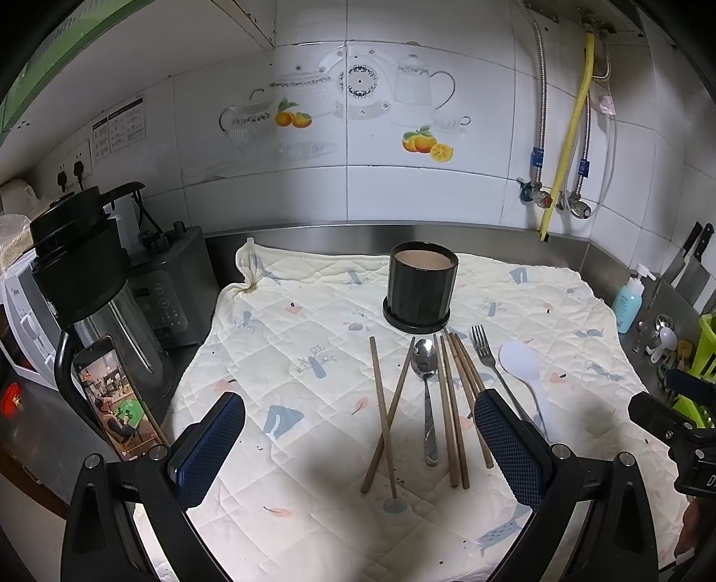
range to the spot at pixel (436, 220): 54 cm
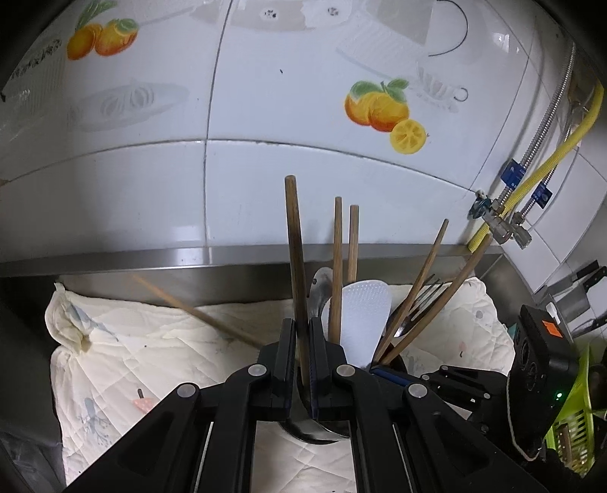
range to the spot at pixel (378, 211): 25 cm
